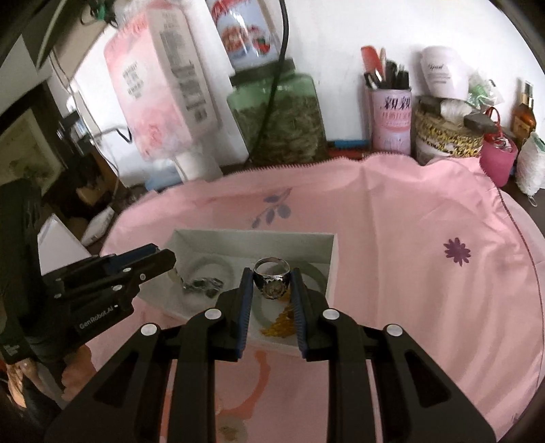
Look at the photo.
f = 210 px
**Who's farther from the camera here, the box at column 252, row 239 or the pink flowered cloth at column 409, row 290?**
box

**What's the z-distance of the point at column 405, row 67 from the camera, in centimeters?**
19

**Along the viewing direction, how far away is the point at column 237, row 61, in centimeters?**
18

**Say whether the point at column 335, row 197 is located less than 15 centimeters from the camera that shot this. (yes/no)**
No

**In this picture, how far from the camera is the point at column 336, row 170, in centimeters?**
26

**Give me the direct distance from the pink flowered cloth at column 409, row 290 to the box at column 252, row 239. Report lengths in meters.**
0.15

